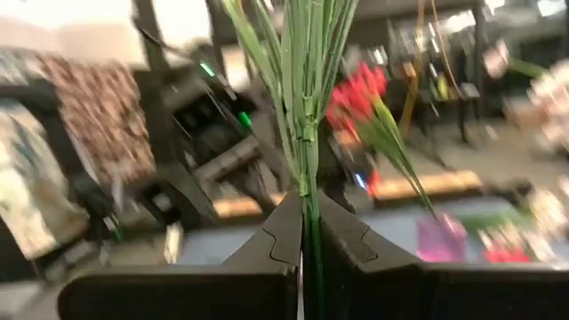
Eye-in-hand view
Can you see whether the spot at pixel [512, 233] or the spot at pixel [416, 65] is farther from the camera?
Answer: The spot at pixel [416, 65].
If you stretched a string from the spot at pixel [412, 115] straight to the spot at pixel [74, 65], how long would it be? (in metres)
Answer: 4.27 metres.
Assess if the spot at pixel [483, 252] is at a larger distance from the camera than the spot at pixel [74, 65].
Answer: No.
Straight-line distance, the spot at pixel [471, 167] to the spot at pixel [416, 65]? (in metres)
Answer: 1.87 metres.
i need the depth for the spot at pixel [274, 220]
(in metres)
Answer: 0.08 metres.
